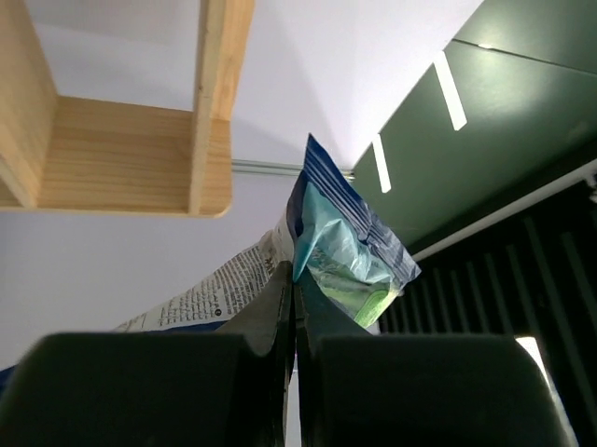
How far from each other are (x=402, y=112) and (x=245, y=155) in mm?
494

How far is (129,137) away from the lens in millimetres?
569

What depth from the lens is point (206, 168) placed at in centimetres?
58.6

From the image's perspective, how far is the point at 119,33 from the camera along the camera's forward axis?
64.0 centimetres

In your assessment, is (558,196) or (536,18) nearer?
(536,18)

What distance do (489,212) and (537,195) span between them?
9.75 inches

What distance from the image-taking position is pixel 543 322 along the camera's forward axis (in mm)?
1910

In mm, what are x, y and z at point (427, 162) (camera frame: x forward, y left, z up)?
(1387, -489, 247)

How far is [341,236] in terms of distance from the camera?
0.129m

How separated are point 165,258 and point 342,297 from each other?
2.777 ft

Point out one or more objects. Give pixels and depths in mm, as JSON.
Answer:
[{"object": "bag", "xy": [348, 244], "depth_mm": 132}]

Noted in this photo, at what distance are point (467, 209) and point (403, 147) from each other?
30.18 inches

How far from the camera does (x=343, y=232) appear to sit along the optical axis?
5.09 inches

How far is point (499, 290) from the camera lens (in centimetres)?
206.8

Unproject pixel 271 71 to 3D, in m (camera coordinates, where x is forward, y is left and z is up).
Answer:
(0.756, 0.058, 0.326)

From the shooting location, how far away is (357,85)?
2.684ft

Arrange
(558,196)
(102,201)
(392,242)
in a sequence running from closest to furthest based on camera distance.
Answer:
(392,242), (102,201), (558,196)

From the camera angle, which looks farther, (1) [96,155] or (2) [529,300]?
(2) [529,300]
